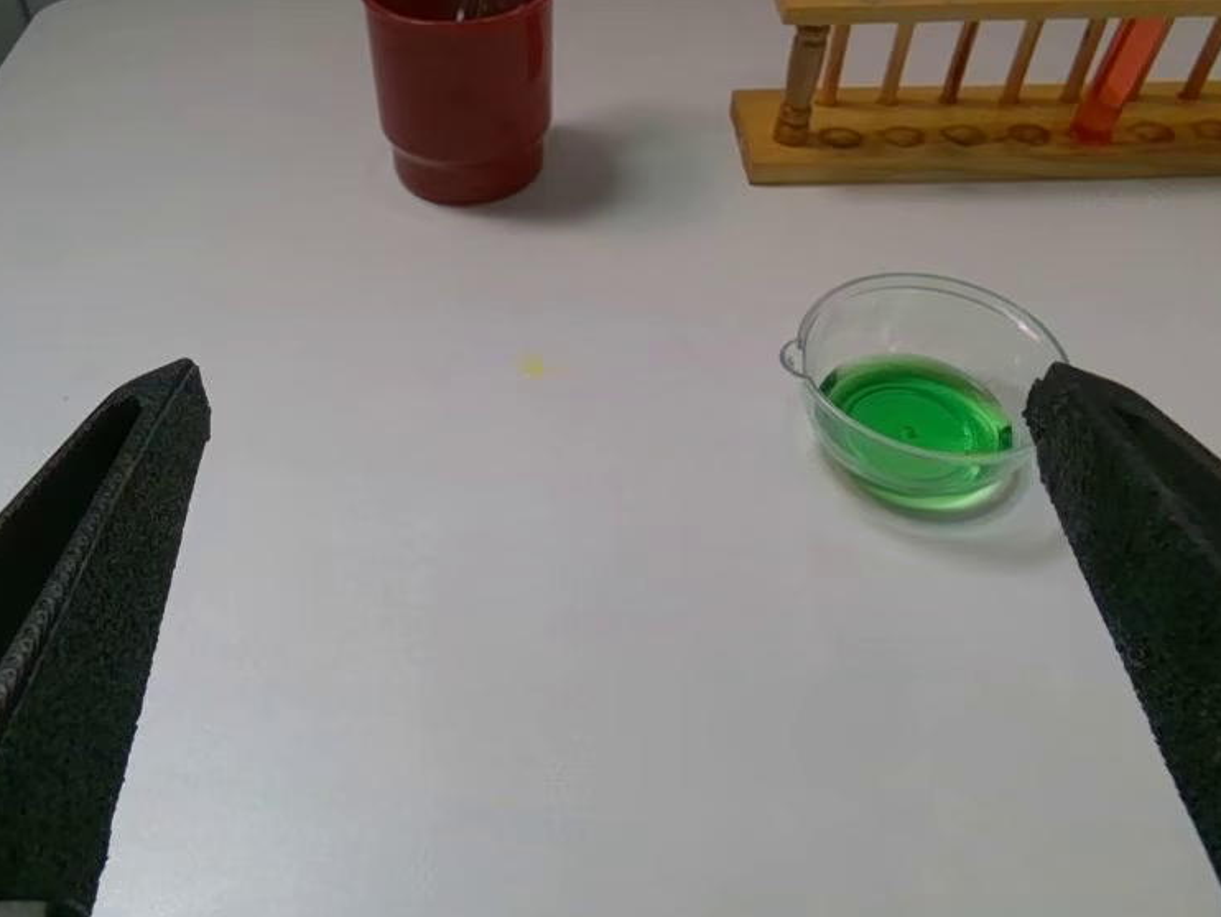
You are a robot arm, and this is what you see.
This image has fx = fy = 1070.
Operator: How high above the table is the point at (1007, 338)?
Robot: 3 centimetres
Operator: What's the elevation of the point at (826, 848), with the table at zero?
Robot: 0 centimetres
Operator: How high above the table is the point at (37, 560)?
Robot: 21 centimetres
